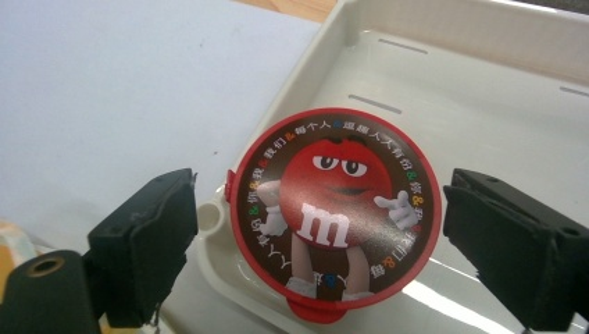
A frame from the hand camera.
Depth reading at the round red candy tub at column 334, row 212 in m? Answer in a sentence.
The round red candy tub at column 334, row 212 has a depth from the camera of 0.08m.
How far does the spot at column 42, row 75 sit from the round red candy tub at column 334, row 212 in m? Answer in a sentence.
The distance separating the round red candy tub at column 334, row 212 and the spot at column 42, row 75 is roughly 0.28m.
At what distance from the camera does the spot at column 503, row 273 appear in m? Answer in a sentence.
The spot at column 503, row 273 appears at a camera distance of 0.07m.
how far is the spot at column 553, row 114 from the white tray at column 450, row 91 in real life
Report lengths in m. Answer in a sentence.
The vector from the white tray at column 450, row 91 to the spot at column 553, row 114 has a length of 0.06m.
Pick the nearer of the white tray at column 450, row 91 and the spot at column 42, row 75. Answer in a sentence.
Of the two, the white tray at column 450, row 91 and the spot at column 42, row 75, the one nearest the camera is the white tray at column 450, row 91.
Range to the spot at column 132, row 288 in m? Answer in a sentence.
Seen from the camera, the spot at column 132, row 288 lies at a depth of 0.06m.
So how far away from us is the spot at column 46, row 121 in this picture in m? Answer in a sentence.
The camera is separated from the spot at column 46, row 121 by 0.22m.
